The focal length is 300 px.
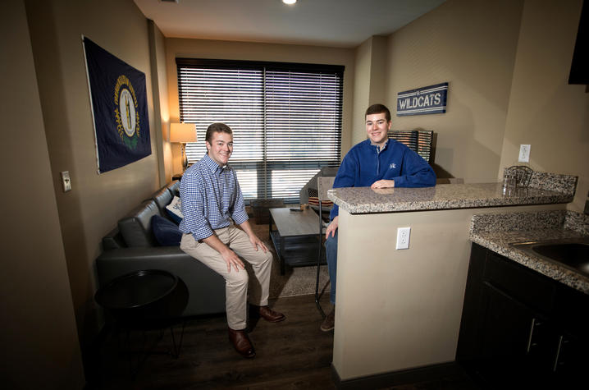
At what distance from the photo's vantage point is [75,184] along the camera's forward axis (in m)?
1.93

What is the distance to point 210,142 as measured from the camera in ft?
6.68

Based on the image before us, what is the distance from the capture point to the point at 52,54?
5.67 feet

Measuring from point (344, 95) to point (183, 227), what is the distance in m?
4.15

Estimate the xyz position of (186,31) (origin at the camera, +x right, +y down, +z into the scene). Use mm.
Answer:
(-1572, -2378, 4309)

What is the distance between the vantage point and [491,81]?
2.63m

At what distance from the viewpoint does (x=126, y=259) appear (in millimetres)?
2002

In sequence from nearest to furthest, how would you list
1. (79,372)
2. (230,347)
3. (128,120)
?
(79,372), (230,347), (128,120)

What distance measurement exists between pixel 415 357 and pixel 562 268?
3.00ft

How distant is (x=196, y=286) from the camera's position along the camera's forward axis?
2119 mm

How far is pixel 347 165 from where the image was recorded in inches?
82.0

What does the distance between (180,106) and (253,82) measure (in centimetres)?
128

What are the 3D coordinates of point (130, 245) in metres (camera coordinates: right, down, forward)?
(-1.23, 0.38, 2.22)

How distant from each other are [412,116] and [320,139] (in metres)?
1.93

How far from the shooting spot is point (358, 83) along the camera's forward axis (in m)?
5.02

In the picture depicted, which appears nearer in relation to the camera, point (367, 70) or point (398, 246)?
point (398, 246)

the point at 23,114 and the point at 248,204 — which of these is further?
the point at 248,204

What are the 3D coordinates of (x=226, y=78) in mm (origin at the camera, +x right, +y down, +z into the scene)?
(-1131, -1946, 4941)

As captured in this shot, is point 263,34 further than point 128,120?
Yes

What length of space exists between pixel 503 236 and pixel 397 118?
299 cm

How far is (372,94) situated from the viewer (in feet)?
14.9

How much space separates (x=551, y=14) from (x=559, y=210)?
1102 millimetres

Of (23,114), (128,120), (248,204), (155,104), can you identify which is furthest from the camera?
(248,204)
